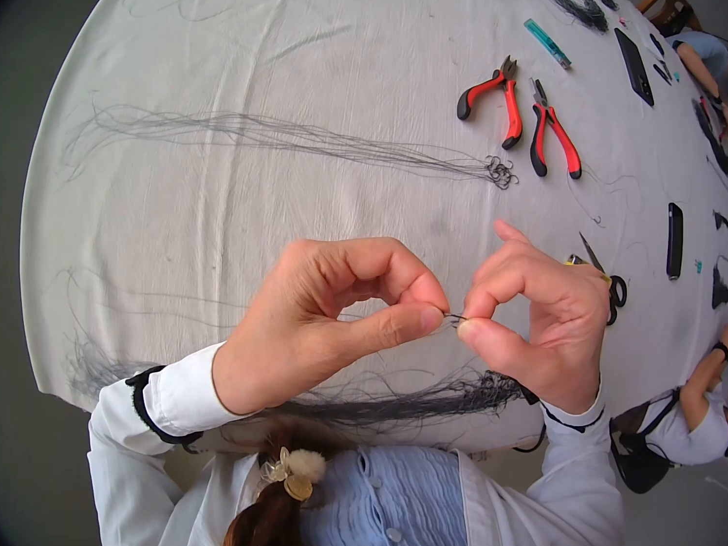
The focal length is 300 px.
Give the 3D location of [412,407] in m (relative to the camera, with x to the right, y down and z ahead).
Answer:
(0.045, 0.128, 0.264)

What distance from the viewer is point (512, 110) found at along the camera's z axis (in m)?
0.242

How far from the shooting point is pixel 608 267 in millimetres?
288

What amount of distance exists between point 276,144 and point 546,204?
27.2cm

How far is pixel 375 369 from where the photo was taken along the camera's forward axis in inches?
10.14

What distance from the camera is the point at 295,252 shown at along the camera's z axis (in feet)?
0.420

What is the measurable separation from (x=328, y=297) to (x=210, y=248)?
0.153 m

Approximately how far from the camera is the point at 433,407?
0.264 metres

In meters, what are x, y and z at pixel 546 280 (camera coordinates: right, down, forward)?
(0.079, 0.003, 0.114)

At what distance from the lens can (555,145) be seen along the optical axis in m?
0.264

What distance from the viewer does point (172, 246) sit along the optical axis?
22.2 cm

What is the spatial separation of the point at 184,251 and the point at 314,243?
0.164 m

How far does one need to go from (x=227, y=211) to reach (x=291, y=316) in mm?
151

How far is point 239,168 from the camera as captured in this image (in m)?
0.224

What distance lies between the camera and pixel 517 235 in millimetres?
180

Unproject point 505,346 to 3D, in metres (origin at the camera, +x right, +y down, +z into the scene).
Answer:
(0.061, 0.032, 0.117)
